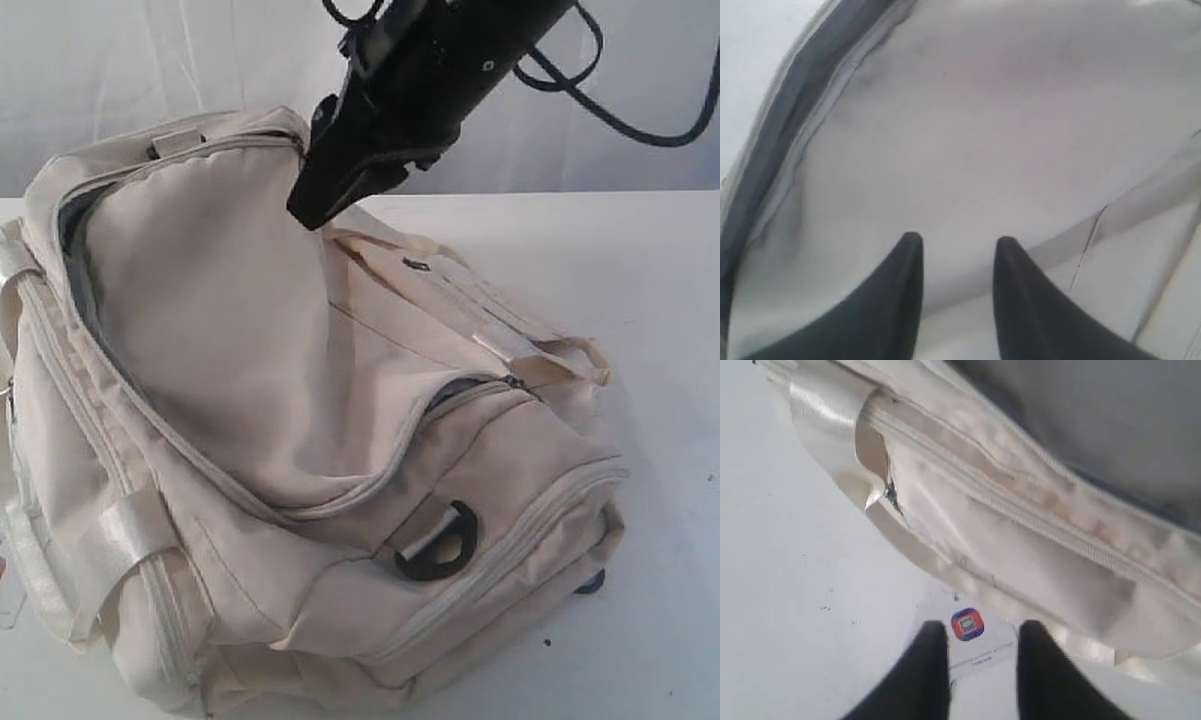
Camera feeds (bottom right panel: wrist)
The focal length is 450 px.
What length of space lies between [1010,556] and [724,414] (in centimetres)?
33.3

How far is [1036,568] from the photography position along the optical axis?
23.6cm

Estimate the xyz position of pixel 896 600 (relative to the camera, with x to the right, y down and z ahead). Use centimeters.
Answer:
(-5.4, 5.2, 38.3)

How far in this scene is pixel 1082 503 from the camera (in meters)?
0.180

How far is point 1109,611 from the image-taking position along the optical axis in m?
0.237

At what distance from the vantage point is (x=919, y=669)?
0.089 m

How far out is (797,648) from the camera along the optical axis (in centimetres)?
39.6

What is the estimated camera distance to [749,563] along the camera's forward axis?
41.1 centimetres

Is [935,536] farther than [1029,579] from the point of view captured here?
Yes

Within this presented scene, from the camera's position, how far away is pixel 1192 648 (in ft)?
0.700

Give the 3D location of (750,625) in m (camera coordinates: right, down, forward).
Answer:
(-0.185, 0.076, 0.405)

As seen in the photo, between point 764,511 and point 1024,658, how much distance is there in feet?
1.222

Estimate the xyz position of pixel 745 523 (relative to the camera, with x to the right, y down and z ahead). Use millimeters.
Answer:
(-194, -15, 415)

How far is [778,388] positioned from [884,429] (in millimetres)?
61

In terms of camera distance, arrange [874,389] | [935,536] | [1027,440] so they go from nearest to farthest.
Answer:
1. [1027,440]
2. [874,389]
3. [935,536]

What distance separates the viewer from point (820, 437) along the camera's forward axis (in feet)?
0.787

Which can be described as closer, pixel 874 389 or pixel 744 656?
pixel 874 389

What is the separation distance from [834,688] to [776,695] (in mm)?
53

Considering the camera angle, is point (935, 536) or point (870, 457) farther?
point (935, 536)

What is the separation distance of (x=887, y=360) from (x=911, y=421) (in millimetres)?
32

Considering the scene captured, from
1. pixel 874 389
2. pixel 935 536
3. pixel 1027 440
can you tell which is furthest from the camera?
pixel 935 536

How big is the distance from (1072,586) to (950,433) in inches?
3.98

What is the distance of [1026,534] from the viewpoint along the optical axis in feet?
0.735
